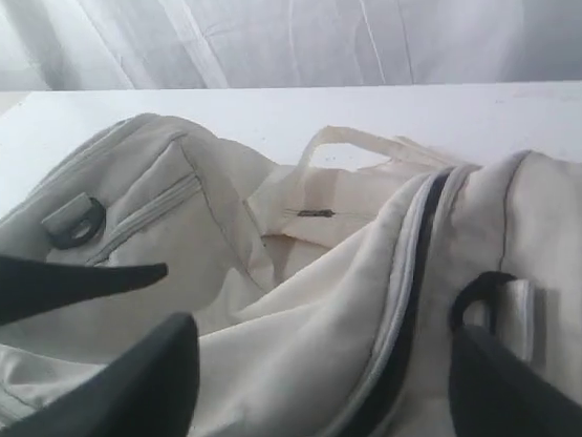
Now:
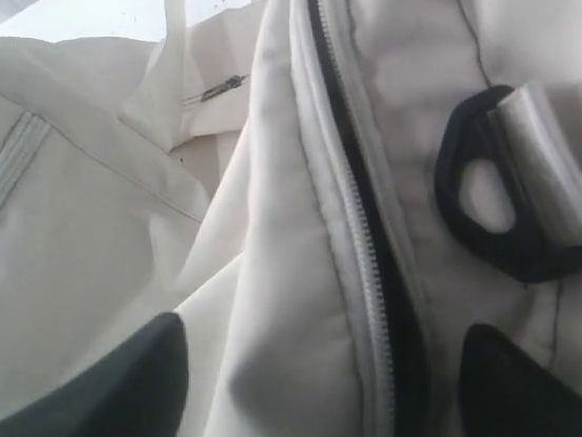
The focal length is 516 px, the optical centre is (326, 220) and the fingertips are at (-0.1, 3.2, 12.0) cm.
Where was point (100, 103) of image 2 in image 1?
[233, 187]
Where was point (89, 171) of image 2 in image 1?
[207, 225]
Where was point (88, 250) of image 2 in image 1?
[182, 273]
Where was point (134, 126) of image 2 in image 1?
[249, 211]
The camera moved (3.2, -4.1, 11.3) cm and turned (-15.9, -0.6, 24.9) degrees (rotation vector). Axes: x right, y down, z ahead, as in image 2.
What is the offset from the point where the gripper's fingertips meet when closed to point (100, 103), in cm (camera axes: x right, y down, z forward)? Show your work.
Same point in image 1: (233, 187)
Lens distortion: small
Corrected for the turn = (233, 187) rotated by (15.9, 0.6, -24.9) degrees = (197, 86)
Parallax in x = 197 − 100 = 97 px
Pixels from centre = 197 − 326 = -129 px
Depth = (focal length × move right − pixels from centre × move ahead) ÷ parallax = (516 × 3.2 − (-129) × 11.3) ÷ 97 = (1651.2 − (-1457.7)) ÷ 97 = 3108.9 ÷ 97 = 32.1 cm
Right of the camera ≈ -13.9 cm
Down from the camera ≈ -7.2 cm
Offset = (right, down, depth) − fingertips = (-13.9, -7.2, 32.1) − (-0.1, 3.2, 12.0) = (-13.8, -10.4, 20.1) cm
Between the fingers? no
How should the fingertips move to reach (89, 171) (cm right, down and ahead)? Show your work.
Same point in image 1: (207, 225)
Lens distortion: small
Corrected for the turn = (207, 225) rotated by (15.9, 0.6, -24.9) degrees = (192, 134)
Parallax in x = 192 − 89 = 103 px
Pixels from centre = 192 − 326 = -134 px
Depth = (focal length × move right − pixels from centre × move ahead) ÷ parallax = (516 × 3.2 − (-134) × 11.3) ÷ 103 = (1651.2 − (-1514.2)) ÷ 103 = 3165.4 ÷ 103 = 30.7 cm
Right of the camera = (x − centre x) × depth ÷ focal length = (89 − 326) × 30.7 ÷ 516 = -14.1 cm
Down from the camera = (y − centre y) × depth ÷ focal length = (171 − 220) × 30.7 ÷ 516 = -2.9 cm
Offset = (right, down, depth) − fingertips = (-14.1, -2.9, 30.7) − (-0.1, 3.2, 12.0) = (-14.0, -6.1, 18.7) cm
Between the fingers? no
